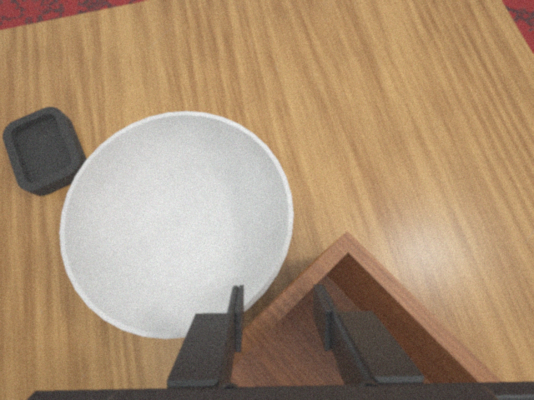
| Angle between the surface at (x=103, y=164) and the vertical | 9 deg |
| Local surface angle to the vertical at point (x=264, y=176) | 23 deg |
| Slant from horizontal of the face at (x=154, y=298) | 52 deg |
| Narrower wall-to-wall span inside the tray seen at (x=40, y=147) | 4.3 cm |
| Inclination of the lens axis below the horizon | 73 deg |
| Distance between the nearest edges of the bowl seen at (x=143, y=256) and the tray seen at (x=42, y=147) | 5.6 cm |
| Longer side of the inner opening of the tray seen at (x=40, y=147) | 6.4 cm |
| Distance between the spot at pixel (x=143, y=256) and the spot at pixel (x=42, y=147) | 15.2 cm |
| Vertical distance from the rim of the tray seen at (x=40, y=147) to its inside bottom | 0.8 cm |
